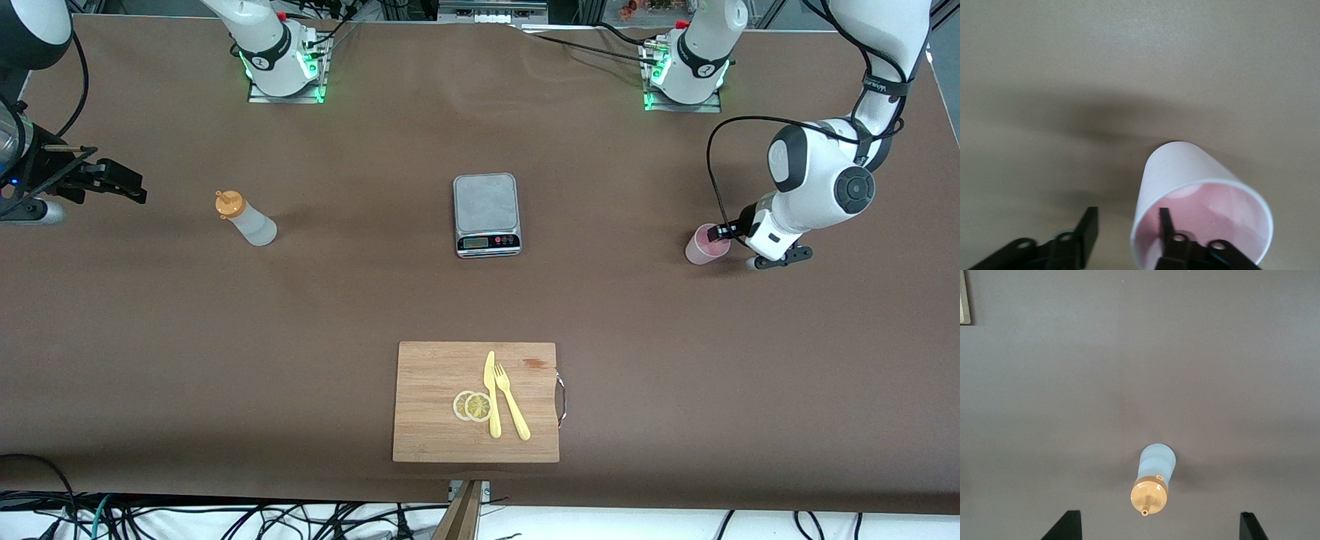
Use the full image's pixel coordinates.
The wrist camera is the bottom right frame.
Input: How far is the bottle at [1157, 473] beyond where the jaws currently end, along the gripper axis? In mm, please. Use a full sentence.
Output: Only counting the approach direction, the bottle at [1157, 473] is forward of the fingertip plane by 255 millimetres.
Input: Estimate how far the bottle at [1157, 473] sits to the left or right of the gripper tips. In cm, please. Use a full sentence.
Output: The lateral shift required before the jaws line up with the bottle at [1157, 473] is 2.4 centimetres left.
